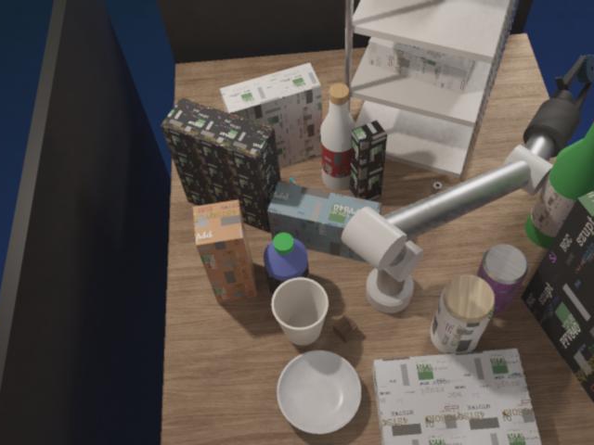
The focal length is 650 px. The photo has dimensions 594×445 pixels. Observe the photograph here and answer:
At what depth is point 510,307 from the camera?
3.453 ft

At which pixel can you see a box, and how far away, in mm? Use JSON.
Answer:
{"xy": [282, 109], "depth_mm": 1089}

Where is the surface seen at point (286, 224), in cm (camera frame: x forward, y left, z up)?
(107.4, 1.8, -0.4)

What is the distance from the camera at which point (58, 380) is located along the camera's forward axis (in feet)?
2.849

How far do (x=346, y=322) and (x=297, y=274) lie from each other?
0.113 meters

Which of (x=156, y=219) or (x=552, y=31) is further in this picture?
(x=552, y=31)

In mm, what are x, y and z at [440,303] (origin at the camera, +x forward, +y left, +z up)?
(929, -203, -115)

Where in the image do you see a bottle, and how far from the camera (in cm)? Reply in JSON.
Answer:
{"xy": [573, 178], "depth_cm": 94.3}

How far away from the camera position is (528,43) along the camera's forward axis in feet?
4.428

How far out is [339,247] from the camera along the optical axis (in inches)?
42.92

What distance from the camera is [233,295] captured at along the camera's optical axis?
42.02 inches

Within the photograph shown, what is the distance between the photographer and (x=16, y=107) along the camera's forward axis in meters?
2.286

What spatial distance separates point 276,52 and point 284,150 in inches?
13.19

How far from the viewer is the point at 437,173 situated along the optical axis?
1.193 meters

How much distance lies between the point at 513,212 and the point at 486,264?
0.735 ft

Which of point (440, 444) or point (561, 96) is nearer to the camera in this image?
point (440, 444)

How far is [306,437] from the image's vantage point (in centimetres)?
96.4

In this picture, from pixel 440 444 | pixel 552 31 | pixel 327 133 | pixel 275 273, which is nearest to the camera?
pixel 440 444

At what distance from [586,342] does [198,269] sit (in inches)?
24.19
